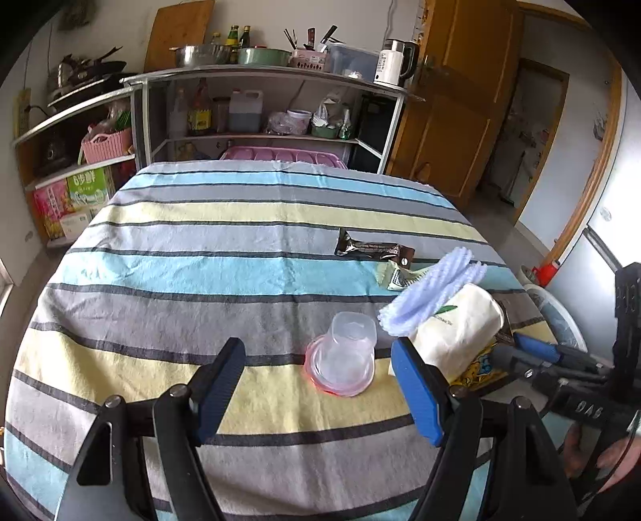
Not the pixel distance, the real one: how far is the spot at pixel (474,298) from the spot at pixel (130,159)? -> 1059 millimetres
Which of the two, the spot at pixel (495,123) or the spot at pixel (515,180), is further from the camera? -> the spot at pixel (515,180)
Judging by depth only, is the spot at pixel (379,432) nearer to the viewer than the spot at pixel (315,371)? -> yep
Okay, how far behind the spot at pixel (474,298) does the spot at pixel (130,159) sit? -> 507 millimetres
Tell me how far into the scene the spot at pixel (343,326) sits, measured from the camera. -> 127 millimetres
Estimate the true distance between the spot at pixel (379,432) and the spot at pixel (343,326). -> 71 millimetres
Please determine how far apart the spot at pixel (515,180) and the spot at pixel (495,123) are. -> 2327 millimetres
